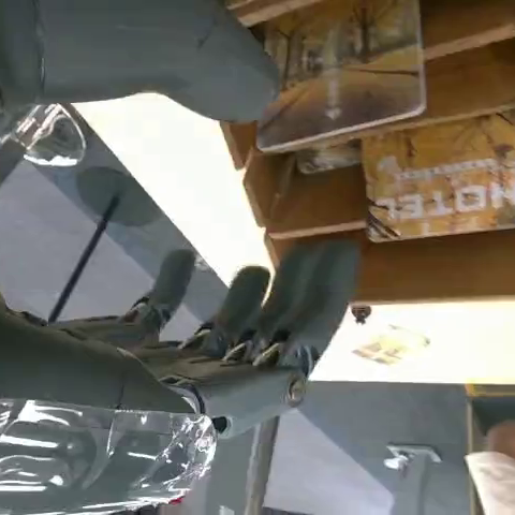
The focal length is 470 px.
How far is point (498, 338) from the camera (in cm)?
44.3
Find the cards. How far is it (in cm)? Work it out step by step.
Pixel: (450, 177)
Edge pixels: (441, 123), (454, 234)
Size in pixels = √((454 − 441)² + (234 − 123)²) = 112 px
True size ≈ 3.9 cm
Distance = focal length × true size ÷ size in pixels = 470 × 3.9 ÷ 112 = 16.4 cm
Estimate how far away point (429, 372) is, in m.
0.527
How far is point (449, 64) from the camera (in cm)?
15.9
